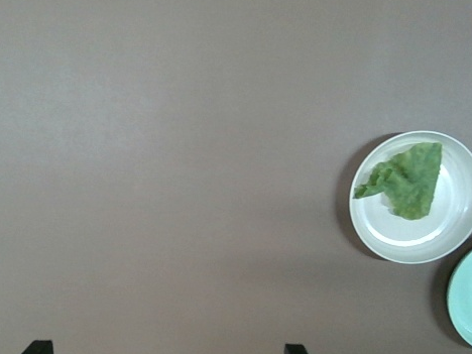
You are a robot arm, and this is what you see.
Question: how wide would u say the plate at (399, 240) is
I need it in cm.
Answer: 19.7 cm

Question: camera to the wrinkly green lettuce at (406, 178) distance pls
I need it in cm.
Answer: 57.0 cm

